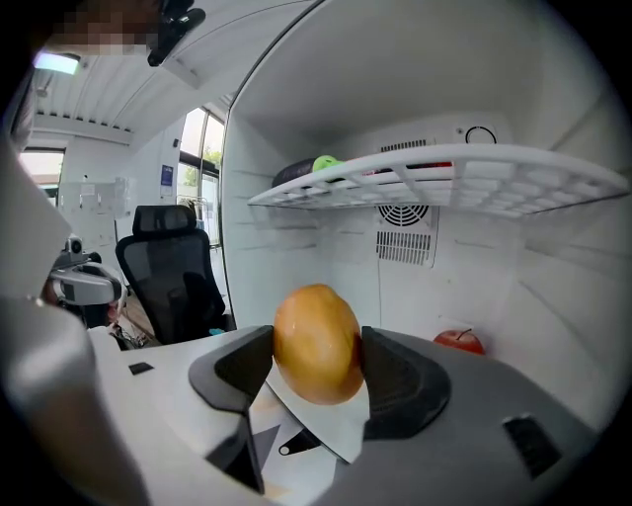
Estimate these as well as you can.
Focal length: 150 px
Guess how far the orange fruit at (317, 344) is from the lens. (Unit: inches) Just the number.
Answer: 3.1
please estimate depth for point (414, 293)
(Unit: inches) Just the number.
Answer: 8.2
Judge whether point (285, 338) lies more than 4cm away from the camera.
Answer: yes
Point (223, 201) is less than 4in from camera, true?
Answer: no
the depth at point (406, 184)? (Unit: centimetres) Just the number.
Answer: 9.3
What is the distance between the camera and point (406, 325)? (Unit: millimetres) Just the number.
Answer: 217
